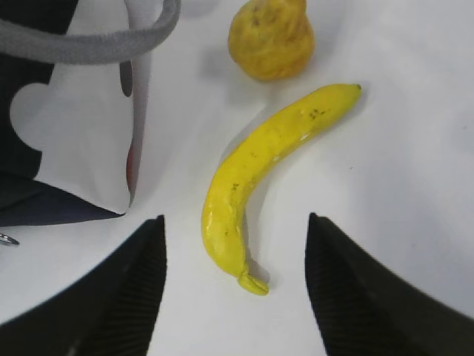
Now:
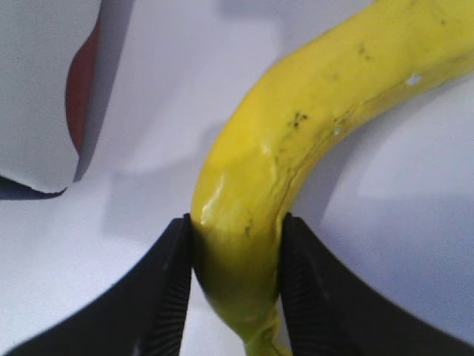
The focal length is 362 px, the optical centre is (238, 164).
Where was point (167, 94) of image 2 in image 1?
[168, 160]
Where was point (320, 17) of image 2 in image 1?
[240, 119]
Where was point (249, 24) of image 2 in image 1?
[206, 123]
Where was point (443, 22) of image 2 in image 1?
[280, 136]
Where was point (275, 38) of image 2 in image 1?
[219, 130]
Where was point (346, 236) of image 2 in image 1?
[254, 223]
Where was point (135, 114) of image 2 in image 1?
[153, 171]
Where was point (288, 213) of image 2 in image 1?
on the gripper
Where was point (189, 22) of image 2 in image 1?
[176, 122]
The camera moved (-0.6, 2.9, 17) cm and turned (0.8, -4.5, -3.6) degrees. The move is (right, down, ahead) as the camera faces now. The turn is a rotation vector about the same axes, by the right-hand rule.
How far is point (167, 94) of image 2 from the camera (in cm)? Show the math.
In image 1: (168, 160)
Lens distortion: small
Without the rotation = (168, 160) rotated by (-0.8, 4.5, 3.6) degrees = (197, 162)
Parallax in y = 162 - 94 = 68 px
Pixels from centre = 162 - 164 = -2 px
Depth = (focal length · move down - pixels from centre · move ahead) / parallax = (362 · 2.9 - (-2) · 17) / 68 = (1049.8 - (-34)) / 68 = 1083.8 / 68 = 15.9 cm
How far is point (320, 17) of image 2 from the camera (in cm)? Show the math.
In image 1: (240, 119)
Lens distortion: small
Without the rotation = (240, 119) rotated by (-0.8, 4.5, 3.6) degrees = (271, 125)
Parallax in y = 125 - 17 = 108 px
Pixels from centre = 125 - 164 = -39 px
Depth = (focal length · move down - pixels from centre · move ahead) / parallax = (362 · 2.9 - (-39) · 17) / 108 = (1049.8 - (-663)) / 108 = 1712.8 / 108 = 15.9 cm
